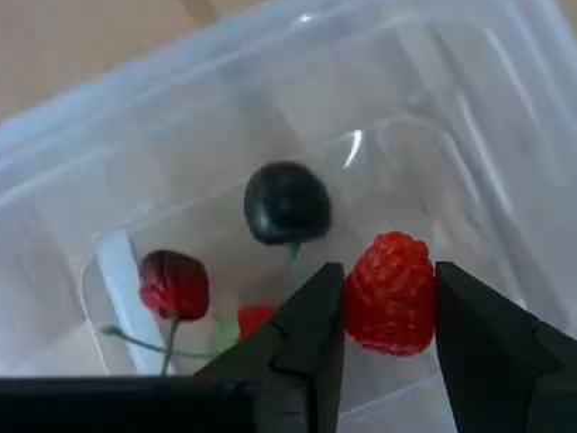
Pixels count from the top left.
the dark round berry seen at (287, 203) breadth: 26 millimeters
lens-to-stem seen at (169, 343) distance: 146 millimeters
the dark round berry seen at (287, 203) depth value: 133 millimeters
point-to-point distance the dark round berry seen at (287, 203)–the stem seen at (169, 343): 61 millimeters
